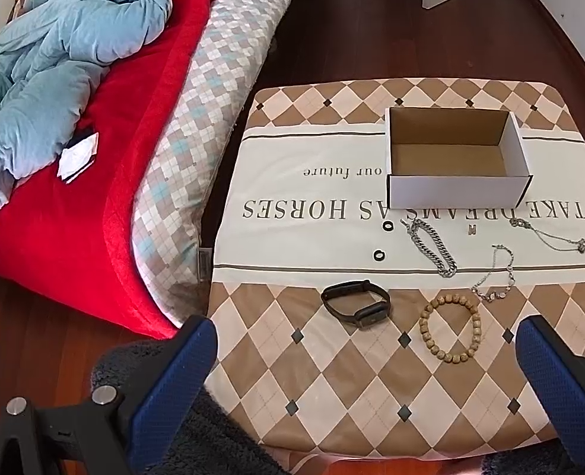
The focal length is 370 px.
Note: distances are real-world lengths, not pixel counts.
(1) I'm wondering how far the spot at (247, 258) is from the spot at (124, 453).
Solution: 412 mm.
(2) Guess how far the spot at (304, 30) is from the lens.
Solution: 1532 mm.
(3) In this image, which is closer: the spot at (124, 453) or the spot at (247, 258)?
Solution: The spot at (124, 453).
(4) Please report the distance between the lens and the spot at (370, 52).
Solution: 1349 mm.
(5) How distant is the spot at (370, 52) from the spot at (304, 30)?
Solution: 394 mm.
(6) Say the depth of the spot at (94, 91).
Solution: 704 mm.
